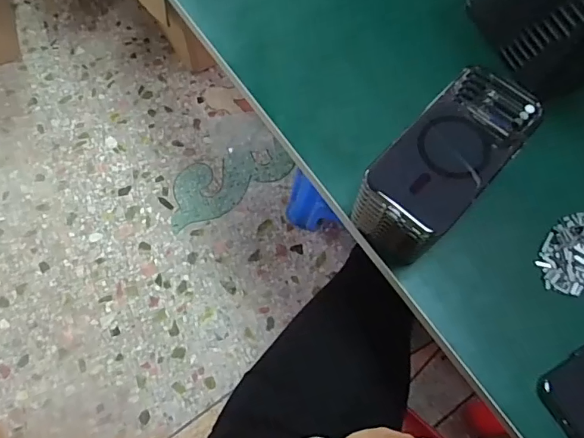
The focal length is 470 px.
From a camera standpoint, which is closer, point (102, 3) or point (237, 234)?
point (237, 234)

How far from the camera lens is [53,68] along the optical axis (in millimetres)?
1380

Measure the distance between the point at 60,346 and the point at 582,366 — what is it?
42.86 inches

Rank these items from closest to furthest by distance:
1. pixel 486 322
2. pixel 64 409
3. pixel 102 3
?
pixel 486 322
pixel 64 409
pixel 102 3

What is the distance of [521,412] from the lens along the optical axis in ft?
1.331

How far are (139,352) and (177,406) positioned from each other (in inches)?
6.11

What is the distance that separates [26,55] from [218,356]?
1.082m

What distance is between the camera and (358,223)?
1.444ft

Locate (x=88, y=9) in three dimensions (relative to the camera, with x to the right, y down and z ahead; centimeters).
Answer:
(-65.5, -67.3, 144.0)

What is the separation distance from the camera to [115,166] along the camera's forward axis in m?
1.280

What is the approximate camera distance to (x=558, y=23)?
1.456 feet

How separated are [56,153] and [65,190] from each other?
0.405 ft

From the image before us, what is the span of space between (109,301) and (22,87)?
0.723 meters

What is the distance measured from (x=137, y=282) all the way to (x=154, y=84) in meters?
0.592

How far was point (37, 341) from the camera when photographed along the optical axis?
1.130 meters

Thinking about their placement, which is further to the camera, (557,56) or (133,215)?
(133,215)

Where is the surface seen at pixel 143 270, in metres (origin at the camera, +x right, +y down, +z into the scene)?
(-0.384, 0.130, 1.195)

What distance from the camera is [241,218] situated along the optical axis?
4.078 feet

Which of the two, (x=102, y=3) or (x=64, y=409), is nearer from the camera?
(x=64, y=409)

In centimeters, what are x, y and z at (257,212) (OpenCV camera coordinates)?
(-9.7, -2.0, 125.3)

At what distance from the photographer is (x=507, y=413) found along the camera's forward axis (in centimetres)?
40.6

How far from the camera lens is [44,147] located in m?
1.297

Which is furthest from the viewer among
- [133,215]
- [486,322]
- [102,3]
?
[102,3]
